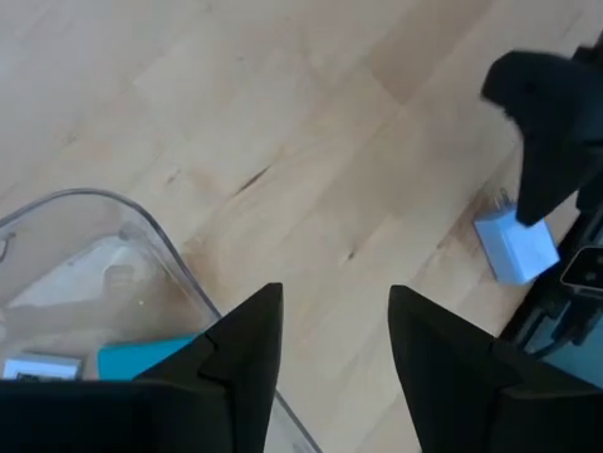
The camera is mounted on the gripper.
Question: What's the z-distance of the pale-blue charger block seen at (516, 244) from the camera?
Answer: 30.7 cm

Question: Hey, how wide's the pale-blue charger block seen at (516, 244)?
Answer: 5.1 cm

